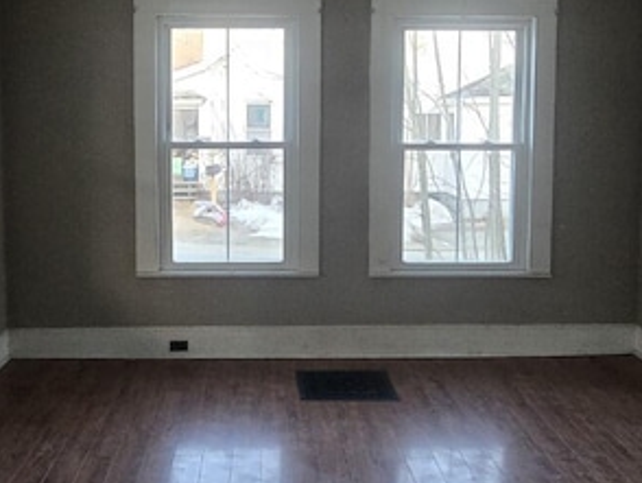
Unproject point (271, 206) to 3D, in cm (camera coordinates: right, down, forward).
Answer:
(-32, -23, 422)

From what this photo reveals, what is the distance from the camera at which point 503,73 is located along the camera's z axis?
4230 mm

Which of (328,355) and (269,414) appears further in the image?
(328,355)

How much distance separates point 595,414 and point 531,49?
208 cm

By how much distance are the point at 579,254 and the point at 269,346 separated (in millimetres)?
1997

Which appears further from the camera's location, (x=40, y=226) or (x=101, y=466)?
(x=40, y=226)

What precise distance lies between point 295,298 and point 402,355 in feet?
2.46

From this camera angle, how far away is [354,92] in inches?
161

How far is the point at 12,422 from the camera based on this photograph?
3.35m

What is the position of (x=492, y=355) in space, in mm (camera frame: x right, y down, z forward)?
(1041, 675, 4475)

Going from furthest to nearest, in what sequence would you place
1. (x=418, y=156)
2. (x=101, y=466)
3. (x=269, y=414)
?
1. (x=418, y=156)
2. (x=269, y=414)
3. (x=101, y=466)

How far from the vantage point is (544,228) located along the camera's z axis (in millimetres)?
4337

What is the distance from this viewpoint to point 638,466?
10.5 ft

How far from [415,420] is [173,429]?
1185 millimetres

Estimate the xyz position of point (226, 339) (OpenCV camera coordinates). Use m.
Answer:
(-0.60, 0.59, 4.28)

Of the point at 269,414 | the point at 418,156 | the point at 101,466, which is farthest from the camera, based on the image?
the point at 418,156

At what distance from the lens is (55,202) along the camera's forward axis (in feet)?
13.1

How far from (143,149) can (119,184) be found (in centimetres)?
26

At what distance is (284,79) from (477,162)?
4.26ft

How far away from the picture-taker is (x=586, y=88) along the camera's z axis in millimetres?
4236

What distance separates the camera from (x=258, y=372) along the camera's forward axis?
4.08 meters

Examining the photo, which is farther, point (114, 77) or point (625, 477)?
point (114, 77)

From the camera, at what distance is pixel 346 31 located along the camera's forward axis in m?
4.01
